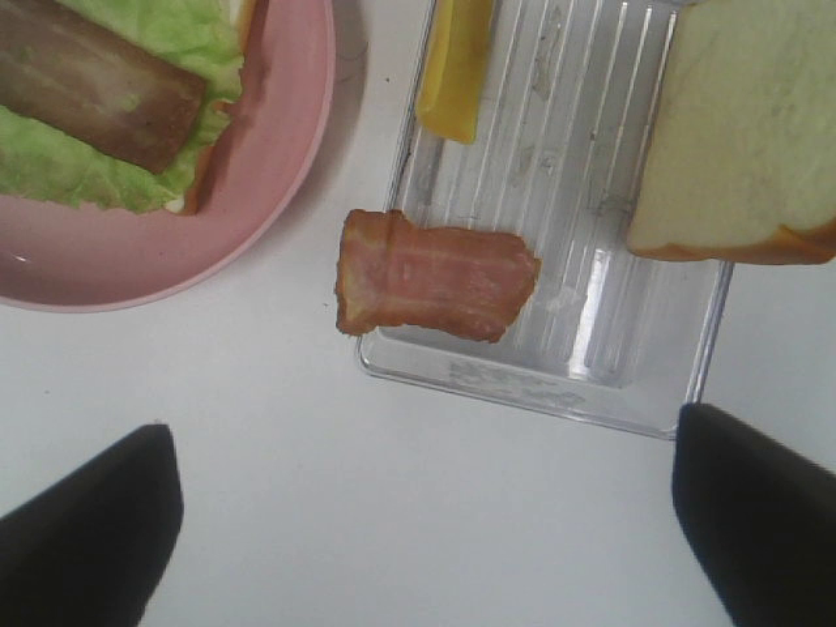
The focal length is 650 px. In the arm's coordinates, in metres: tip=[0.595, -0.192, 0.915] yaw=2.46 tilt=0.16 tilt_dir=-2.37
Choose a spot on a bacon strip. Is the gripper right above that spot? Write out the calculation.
Bacon strip: pixel (460, 281)
Spot straight below the gripper: (402, 291)
Gap right in the picture ≈ 0.025 m
Gap up in the picture ≈ 0.002 m
Picture right, in the arm's axes = (cos(yaw), sin(yaw)) = (cos(2.46), sin(2.46)) = (-0.777, 0.630)
Picture up, in the arm's axes = (-sin(yaw), cos(yaw)) = (-0.630, -0.777)
Move = gap right · picture right + gap up · picture up = 0.025 · (-0.777, 0.630) + 0.002 · (-0.630, -0.777) = (-0.021, 0.014) m
Goal = tip + move = (0.595, -0.192) + (-0.021, 0.014) = (0.574, -0.178) m
Length of the move = √((-0.021)² + 0.014²) = 0.025 m
Lined up (within 0.02 m)? 0.025 ≥ 0.02, so no
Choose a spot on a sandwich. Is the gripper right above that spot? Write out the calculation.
Sandwich: pixel (120, 90)
Spot straight below the gripper: (402, 291)
Gap right in the picture ≈ -0.109 m
Gap up in the picture ≈ 0.077 m
Picture right, in the arm's axes = (cos(yaw), sin(yaw)) = (cos(2.46), sin(2.46)) = (-0.777, 0.630)
Picture up, in the arm's axes = (-sin(yaw), cos(yaw)) = (-0.630, -0.777)
Move = gap right · picture right + gap up · picture up = -0.109 · (-0.777, 0.630) + 0.077 · (-0.630, -0.777) = (0.036, -0.128) m
Goal = tip + move = (0.595, -0.192) + (0.036, -0.128) = (0.631, -0.320) m
Length of the move = √(0.036² + (-0.128)²) = 0.133 m
Lined up (within 0.02 m)? 0.133 ≥ 0.02, so no
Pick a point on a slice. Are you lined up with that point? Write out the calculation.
Slice: pixel (738, 186)
Spot straight below the gripper: (402, 291)
Gap right in the picture ≈ 0.108 m
Gap up in the picture ≈ 0.046 m
Picture right, in the arm's axes = (cos(yaw), sin(yaw)) = (cos(2.46), sin(2.46)) = (-0.777, 0.630)
Picture up, in the arm's axes = (-sin(yaw), cos(yaw)) = (-0.630, -0.777)
Move = gap right · picture right + gap up · picture up = 0.108 · (-0.777, 0.630) + 0.046 · (-0.630, -0.777) = (-0.113, 0.032) m
Goal = tip + move = (0.595, -0.192) + (-0.113, 0.032) = (0.482, -0.160) m
Length of the move = √((-0.113)² + 0.032²) = 0.117 m
Lined up (within 0.02 m)? 0.117 ≥ 0.02, so no
